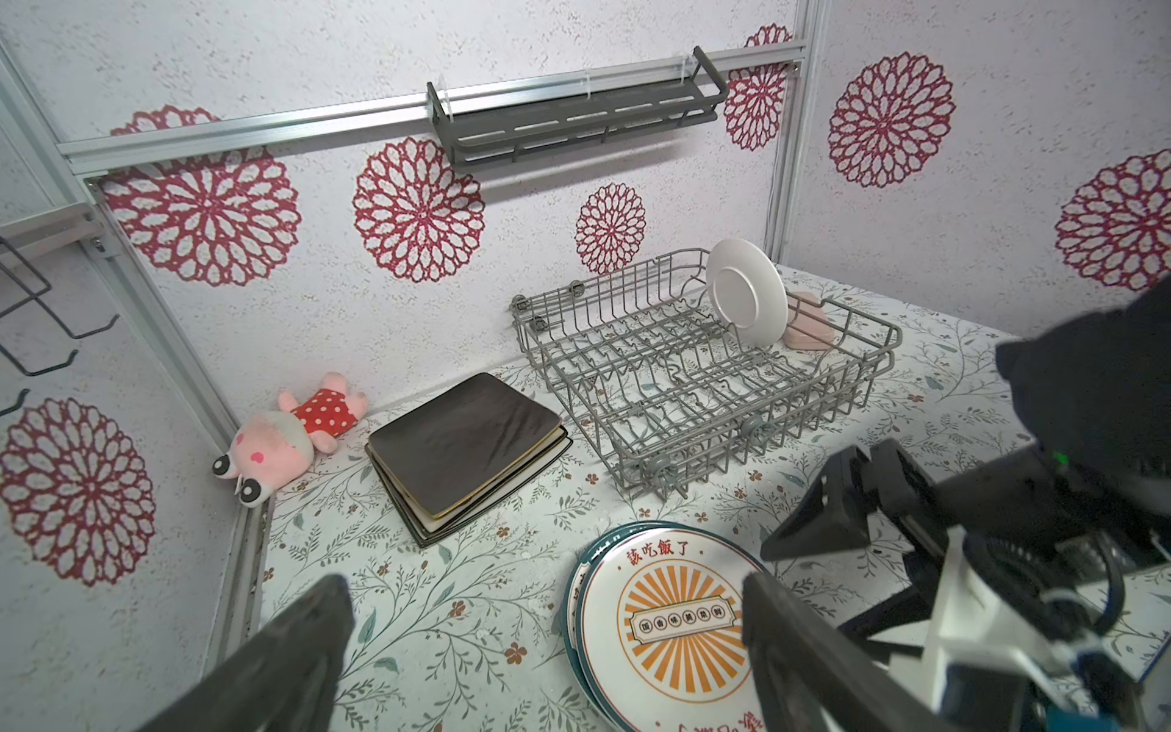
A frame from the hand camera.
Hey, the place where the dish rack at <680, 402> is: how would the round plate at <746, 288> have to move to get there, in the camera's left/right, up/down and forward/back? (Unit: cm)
left: 10.7 centimetres, then down: 16.6 centimetres, then back: 1.5 centimetres
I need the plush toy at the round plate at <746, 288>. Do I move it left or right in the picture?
right
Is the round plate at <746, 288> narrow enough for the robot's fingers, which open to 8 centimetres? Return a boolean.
false
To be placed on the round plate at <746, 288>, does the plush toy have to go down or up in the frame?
up
